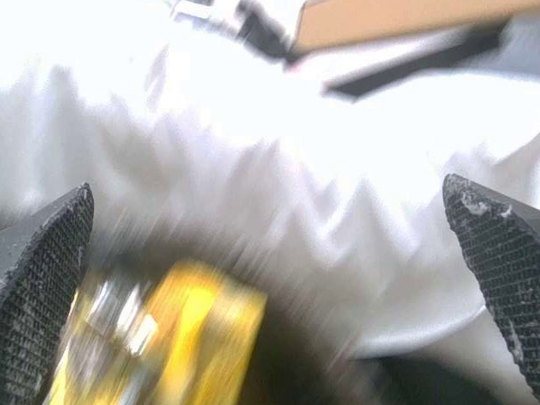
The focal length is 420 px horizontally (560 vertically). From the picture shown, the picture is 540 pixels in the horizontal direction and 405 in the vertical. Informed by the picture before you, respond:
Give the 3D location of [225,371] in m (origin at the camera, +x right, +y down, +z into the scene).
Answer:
(-0.022, 0.062, 0.207)

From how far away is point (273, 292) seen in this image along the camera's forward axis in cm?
48.8

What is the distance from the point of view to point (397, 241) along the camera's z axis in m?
0.516

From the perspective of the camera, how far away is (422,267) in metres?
0.524

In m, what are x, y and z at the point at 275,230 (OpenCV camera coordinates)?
(0.005, 0.023, 0.478)

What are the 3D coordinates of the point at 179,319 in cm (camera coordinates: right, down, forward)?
(-4.5, 4.4, 21.0)

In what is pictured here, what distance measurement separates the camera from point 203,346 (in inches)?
8.06

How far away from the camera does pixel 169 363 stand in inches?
7.92

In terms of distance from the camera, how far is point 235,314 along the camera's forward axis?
0.218 meters

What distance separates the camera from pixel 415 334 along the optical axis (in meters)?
0.525

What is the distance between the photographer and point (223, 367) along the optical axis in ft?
0.679

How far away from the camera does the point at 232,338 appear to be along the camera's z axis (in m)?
0.212
